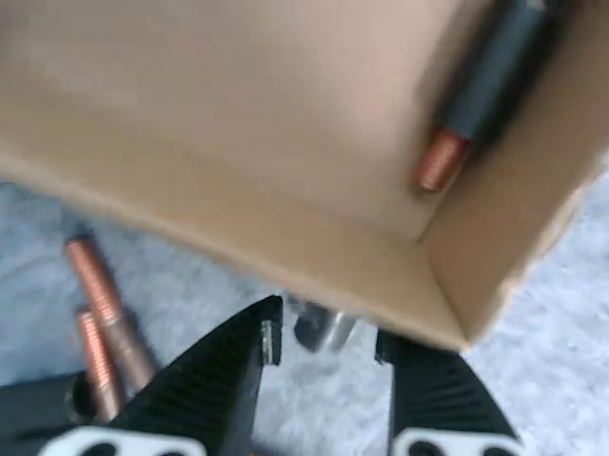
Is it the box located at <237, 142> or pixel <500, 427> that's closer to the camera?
pixel <500, 427>
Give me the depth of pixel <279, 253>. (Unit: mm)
93 millimeters
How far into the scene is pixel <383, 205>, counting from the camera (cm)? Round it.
13 centimeters
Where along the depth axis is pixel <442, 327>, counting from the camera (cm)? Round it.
9 centimeters
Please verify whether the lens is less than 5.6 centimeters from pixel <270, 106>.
no
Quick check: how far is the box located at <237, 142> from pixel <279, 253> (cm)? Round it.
5 centimeters
